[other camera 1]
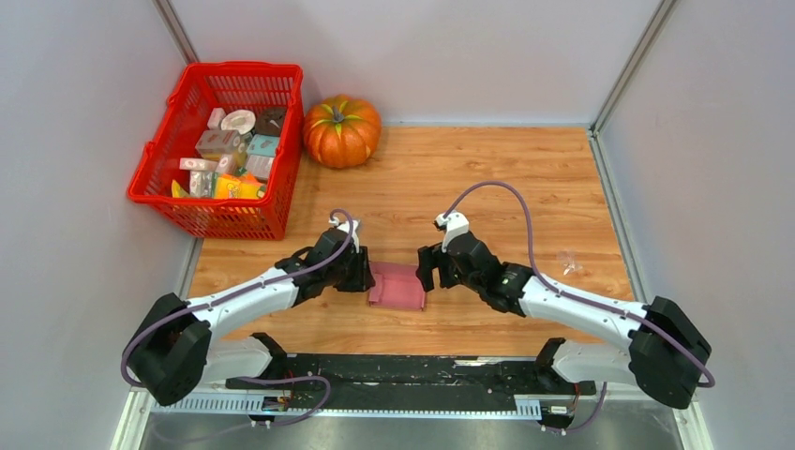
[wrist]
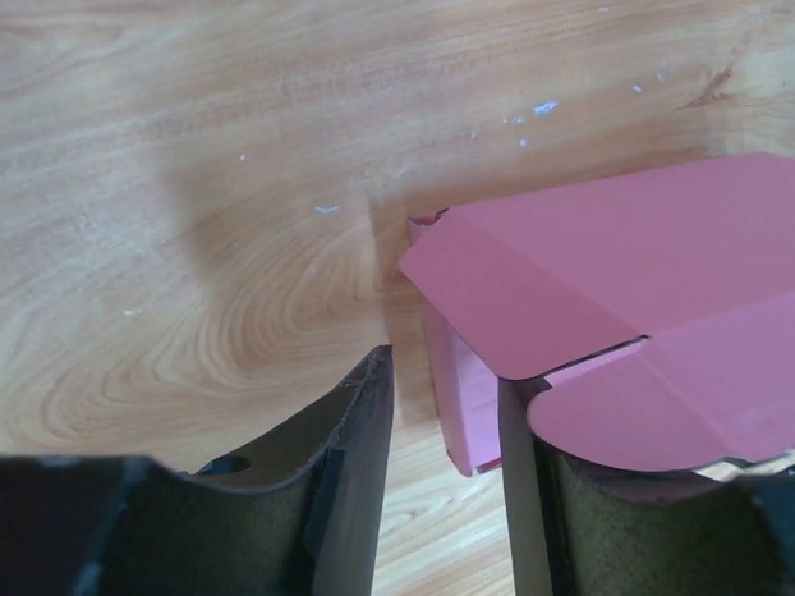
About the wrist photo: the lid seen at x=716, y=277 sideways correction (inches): right: 2.1
